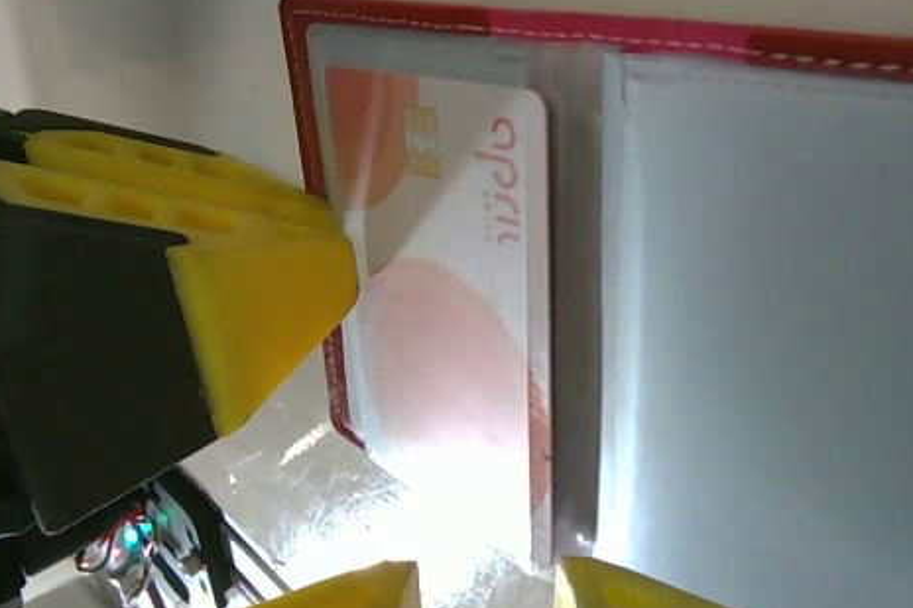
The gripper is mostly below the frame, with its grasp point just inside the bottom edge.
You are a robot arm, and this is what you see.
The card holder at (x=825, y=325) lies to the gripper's right.
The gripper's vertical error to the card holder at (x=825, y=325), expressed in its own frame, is 3.2 centimetres up.
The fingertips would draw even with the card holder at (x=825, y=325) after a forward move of 1.1 centimetres.
